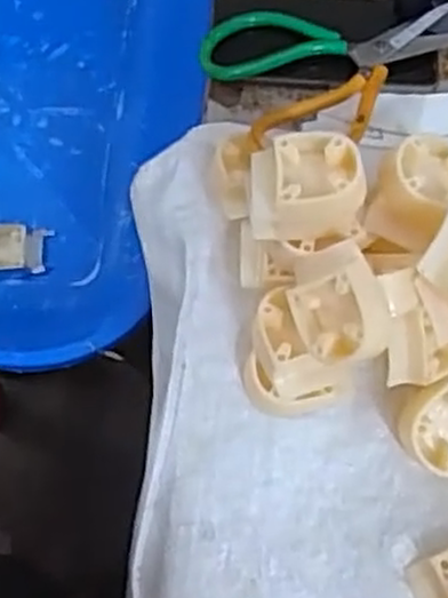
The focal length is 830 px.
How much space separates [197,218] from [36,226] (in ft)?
1.09

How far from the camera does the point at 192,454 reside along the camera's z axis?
505mm

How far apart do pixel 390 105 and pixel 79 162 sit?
385 mm

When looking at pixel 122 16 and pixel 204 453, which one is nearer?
pixel 204 453

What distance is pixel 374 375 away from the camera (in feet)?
1.68

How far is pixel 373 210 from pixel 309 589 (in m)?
0.21

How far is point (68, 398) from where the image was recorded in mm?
1263

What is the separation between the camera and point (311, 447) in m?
0.51

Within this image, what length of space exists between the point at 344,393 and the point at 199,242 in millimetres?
130

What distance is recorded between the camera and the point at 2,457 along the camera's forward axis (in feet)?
4.01

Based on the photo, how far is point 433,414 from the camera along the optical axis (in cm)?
48.7

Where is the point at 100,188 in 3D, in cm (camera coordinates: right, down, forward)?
(-12.4, -11.3, 83.8)

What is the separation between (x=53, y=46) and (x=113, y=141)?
5.52 inches

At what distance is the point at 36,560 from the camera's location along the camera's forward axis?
44.92 inches

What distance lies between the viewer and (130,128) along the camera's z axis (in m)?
0.85

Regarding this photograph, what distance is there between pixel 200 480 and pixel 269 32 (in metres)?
0.31

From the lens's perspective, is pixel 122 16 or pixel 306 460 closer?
pixel 306 460

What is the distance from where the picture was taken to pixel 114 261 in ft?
2.67

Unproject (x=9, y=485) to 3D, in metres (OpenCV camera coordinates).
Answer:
(-0.290, 0.246, 1.204)

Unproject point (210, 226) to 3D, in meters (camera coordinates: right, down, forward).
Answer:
(-0.008, -0.048, 0.542)
